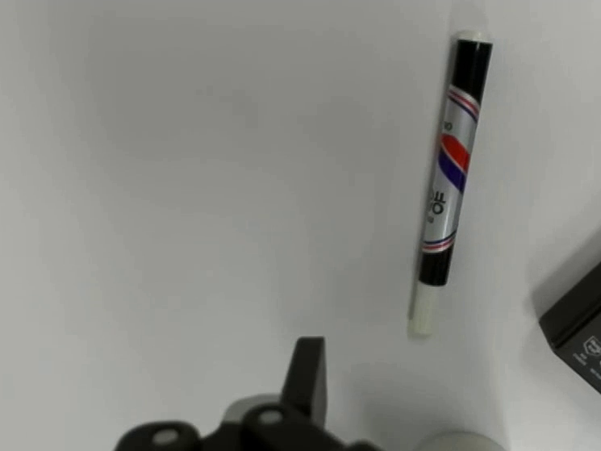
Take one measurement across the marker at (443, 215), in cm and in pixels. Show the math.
Real size ≈ 14.6 cm
Endpoints: (423, 335), (475, 32)
Apparent size = √((475 − 423)² + (335 − 32)²) = 307 px
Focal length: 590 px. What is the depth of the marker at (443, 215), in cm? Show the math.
Depth = focal length × real size / apparent size = 590 × 14.6 / 307 = 28.1 cm
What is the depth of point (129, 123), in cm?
28.8
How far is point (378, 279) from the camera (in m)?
0.31
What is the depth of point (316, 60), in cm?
27.1
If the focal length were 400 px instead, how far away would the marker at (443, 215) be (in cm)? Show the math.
Depth = focal length × real size / apparent size = 400 × 14.6 / 307 = 19.0 cm
